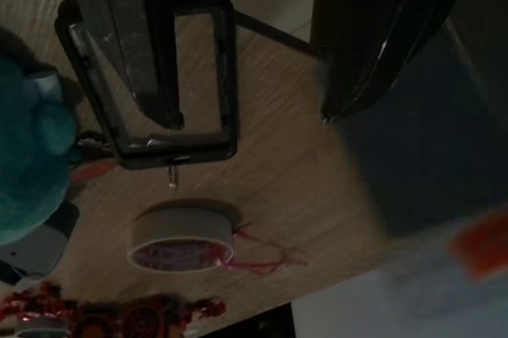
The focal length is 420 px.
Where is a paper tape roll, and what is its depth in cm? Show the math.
Position in the image: (181, 235)
Endpoints: (132, 240), (232, 240)
Size in the image = 232 − 132 = 100 px
Actual size ≈ 8.3 cm
Distance from the camera = focal length × actual size / size in the image = 420 × 8.3 / 100 = 34.9 cm
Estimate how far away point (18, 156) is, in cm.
19.3
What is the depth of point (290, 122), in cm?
24.6
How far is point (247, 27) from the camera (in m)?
0.186
